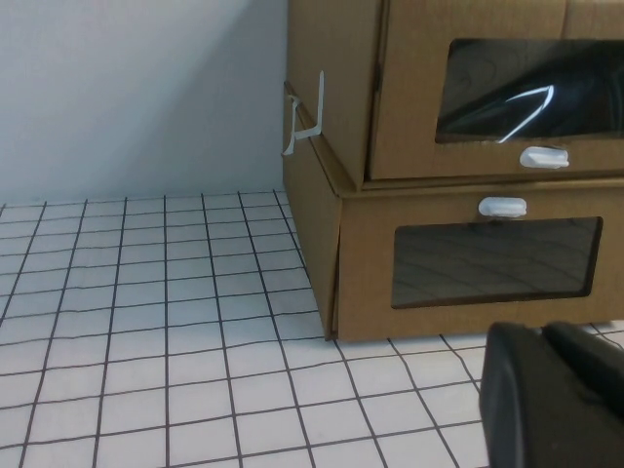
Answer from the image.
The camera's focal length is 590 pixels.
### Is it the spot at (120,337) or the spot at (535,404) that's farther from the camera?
spot at (120,337)

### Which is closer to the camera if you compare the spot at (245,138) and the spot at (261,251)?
spot at (261,251)

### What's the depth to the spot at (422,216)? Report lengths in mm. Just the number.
437

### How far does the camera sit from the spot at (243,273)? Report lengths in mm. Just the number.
582

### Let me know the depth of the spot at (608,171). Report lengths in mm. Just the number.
441

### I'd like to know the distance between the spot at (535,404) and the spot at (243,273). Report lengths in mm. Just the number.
507

